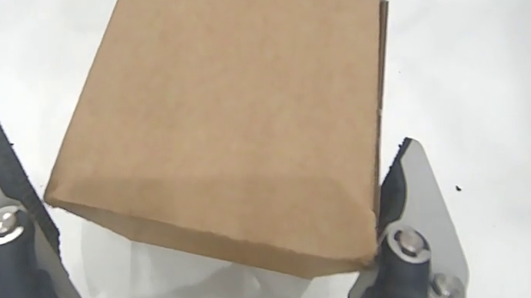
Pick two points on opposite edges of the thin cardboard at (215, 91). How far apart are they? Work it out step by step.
True size ≈ 7.9 cm
Edge pixels: (92, 65), (379, 126)
Size in the image = √((379 - 92)² + (126 - 65)²) = 293 px
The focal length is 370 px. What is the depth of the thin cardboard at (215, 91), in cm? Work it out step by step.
Distance = focal length × true size / size in the image = 370 × 7.9 / 293 = 10.0 cm
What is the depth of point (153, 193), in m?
0.086
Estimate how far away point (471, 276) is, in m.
0.149
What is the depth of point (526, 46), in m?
0.192
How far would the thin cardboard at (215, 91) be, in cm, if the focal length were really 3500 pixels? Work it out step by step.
Distance = focal length × true size / size in the image = 3500 × 7.9 / 293 = 94.4 cm
